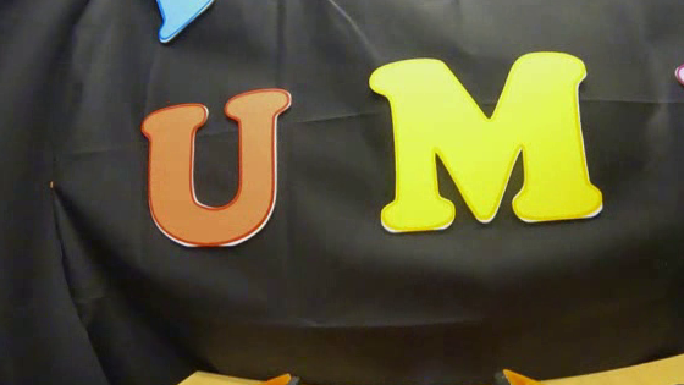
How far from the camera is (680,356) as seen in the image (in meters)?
0.461

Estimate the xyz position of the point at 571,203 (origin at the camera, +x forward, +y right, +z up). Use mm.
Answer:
(504, 335, -14)

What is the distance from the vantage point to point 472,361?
57.4cm

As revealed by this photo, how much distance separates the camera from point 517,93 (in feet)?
1.746

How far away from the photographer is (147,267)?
671 mm

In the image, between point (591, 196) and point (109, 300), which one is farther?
point (109, 300)

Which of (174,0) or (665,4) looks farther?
(174,0)

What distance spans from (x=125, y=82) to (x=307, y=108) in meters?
0.433

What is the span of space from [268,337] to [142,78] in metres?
0.633

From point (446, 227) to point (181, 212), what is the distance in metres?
0.455

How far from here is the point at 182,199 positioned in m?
0.661

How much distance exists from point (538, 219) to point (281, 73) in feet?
1.625

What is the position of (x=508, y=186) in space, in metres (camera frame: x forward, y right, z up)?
(0.532, 0.242, 0.013)

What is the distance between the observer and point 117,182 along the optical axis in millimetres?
687

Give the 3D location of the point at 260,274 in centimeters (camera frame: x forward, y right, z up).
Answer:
(62.6, -13.8, -15.1)

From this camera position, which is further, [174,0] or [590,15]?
[174,0]

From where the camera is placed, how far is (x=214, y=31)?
2.247ft

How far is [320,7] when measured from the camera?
63.0 cm

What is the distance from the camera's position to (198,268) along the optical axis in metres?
0.651

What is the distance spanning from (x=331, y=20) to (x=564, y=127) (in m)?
0.437

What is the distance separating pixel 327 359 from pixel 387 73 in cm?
55.4
